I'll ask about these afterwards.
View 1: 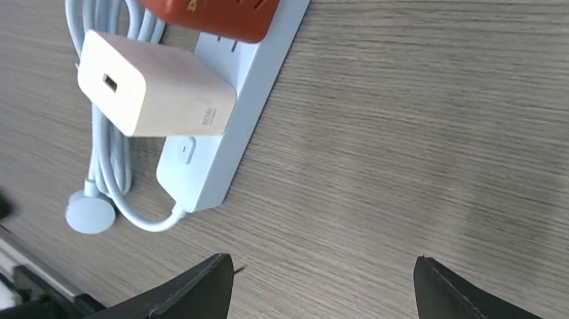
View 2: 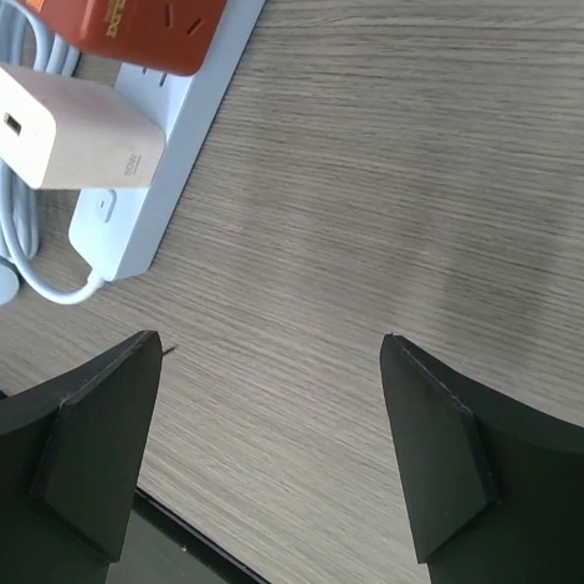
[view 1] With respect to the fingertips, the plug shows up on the left side of the frame.
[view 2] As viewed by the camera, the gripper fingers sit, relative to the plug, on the right.
